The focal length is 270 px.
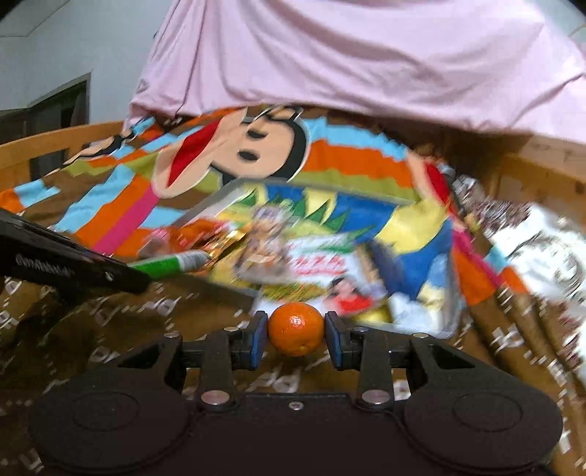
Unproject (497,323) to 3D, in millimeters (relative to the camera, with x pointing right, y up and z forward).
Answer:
(187, -65, 198)

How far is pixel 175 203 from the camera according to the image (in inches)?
16.88

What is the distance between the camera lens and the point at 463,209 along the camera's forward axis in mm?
397

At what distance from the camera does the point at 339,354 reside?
0.100 m

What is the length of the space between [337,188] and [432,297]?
9.57 inches

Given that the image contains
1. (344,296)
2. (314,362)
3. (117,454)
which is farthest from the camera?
(344,296)

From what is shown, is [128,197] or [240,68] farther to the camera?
[240,68]

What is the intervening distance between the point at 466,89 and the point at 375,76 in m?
0.223

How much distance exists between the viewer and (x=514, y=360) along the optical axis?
0.154 m

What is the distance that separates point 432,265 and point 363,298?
0.130 metres

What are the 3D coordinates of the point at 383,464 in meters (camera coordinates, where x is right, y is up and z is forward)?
(0.015, -0.037, 0.036)

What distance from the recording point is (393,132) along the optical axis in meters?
0.613

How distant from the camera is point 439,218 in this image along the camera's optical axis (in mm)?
353

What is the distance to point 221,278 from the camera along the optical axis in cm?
28.8

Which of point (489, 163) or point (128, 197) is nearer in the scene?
point (128, 197)

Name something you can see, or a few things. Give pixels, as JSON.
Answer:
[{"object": "wooden bed rail", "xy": [541, 171]}]

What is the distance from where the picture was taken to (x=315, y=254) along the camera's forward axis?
0.293m

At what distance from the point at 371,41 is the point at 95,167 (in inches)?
28.25
